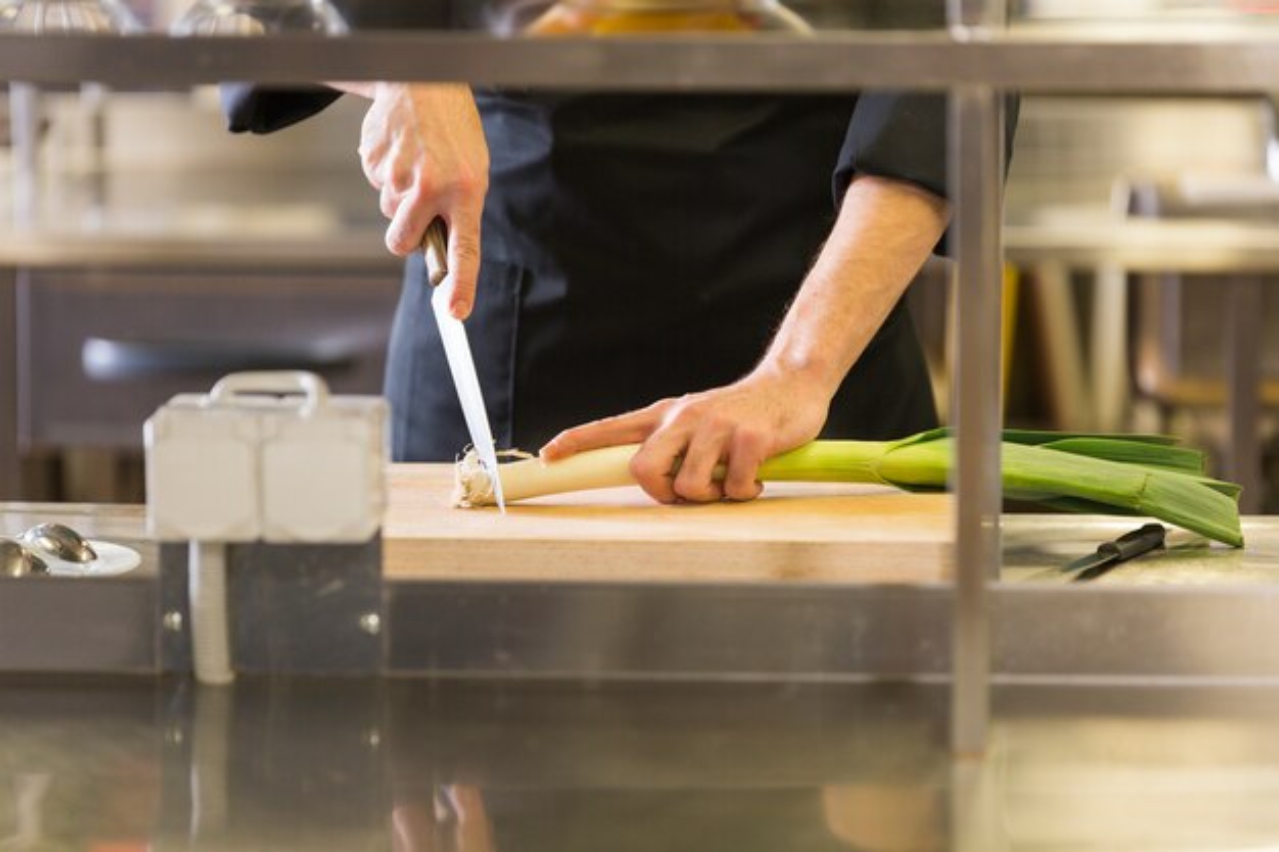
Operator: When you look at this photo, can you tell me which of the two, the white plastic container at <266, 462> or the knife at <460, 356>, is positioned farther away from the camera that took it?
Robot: knife
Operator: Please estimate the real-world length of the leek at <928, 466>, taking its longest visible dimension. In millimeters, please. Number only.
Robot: 515
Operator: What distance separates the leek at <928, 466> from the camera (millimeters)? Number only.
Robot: 2161
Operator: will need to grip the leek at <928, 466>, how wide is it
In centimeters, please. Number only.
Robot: 3.7
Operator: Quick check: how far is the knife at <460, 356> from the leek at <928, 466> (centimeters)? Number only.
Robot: 32.6
